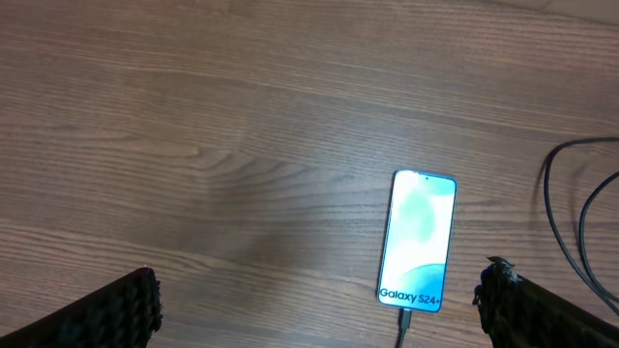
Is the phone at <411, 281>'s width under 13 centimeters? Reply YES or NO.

YES

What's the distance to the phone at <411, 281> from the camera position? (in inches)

14.3 inches

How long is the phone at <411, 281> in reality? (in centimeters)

15.7 centimeters

